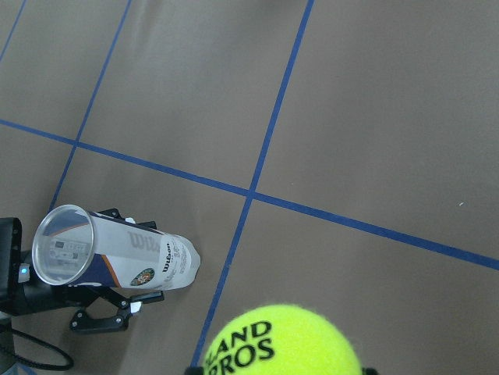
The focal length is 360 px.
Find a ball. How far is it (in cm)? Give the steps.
Pixel: (274, 339)
Edges: (214, 339), (346, 339)
Size in pixels = 346 - 214 = 132 px
Actual size ≈ 5.7 cm
Depth = focal length * actual size / size in pixels = 360 * 5.7 / 132 = 15.5 cm
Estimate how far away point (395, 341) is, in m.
0.388
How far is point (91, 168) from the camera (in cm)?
66.0
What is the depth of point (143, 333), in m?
0.530
